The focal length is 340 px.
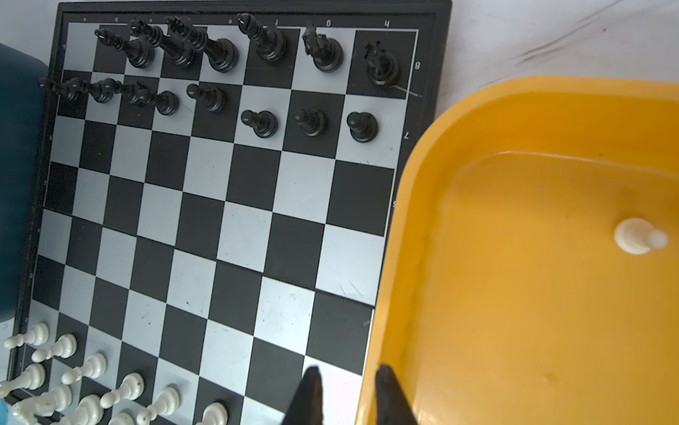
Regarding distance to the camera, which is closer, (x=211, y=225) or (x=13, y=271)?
(x=211, y=225)

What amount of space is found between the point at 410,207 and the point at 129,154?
0.217 meters

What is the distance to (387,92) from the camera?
0.606ft

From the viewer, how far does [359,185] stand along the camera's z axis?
7.54 inches

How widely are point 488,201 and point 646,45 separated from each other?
0.103 m

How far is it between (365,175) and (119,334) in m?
0.212

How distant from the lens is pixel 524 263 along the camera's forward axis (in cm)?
17.8

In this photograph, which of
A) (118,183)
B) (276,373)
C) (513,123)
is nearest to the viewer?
(513,123)

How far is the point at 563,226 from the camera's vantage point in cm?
17.1

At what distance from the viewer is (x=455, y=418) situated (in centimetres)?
19.1

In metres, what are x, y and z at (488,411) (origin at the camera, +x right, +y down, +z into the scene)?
(0.079, 0.098, 0.186)

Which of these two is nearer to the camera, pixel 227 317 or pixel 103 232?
pixel 227 317

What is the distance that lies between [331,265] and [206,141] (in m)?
0.115

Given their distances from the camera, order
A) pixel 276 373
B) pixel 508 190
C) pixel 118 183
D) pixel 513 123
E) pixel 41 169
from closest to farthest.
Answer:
pixel 513 123 → pixel 508 190 → pixel 276 373 → pixel 118 183 → pixel 41 169

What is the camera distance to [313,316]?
20.2cm

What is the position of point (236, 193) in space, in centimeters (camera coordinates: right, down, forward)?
(-6.6, -1.2, 21.9)

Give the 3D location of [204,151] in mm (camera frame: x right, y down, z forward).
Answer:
(-90, -39, 227)

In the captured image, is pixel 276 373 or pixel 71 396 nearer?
pixel 276 373

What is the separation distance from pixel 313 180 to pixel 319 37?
73mm

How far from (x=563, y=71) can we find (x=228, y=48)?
0.194m

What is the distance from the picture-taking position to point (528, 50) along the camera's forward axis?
0.178 meters

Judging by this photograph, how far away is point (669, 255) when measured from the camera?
157 mm

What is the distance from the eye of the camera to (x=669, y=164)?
0.152 metres
